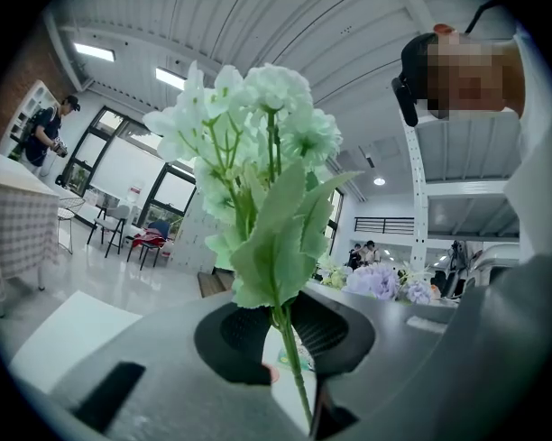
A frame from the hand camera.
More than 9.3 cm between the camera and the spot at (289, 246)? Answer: no
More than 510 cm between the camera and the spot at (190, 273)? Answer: no
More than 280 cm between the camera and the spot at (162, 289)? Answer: no
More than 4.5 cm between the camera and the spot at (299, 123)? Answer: yes
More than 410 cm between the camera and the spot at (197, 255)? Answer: no
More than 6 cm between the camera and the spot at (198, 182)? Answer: yes
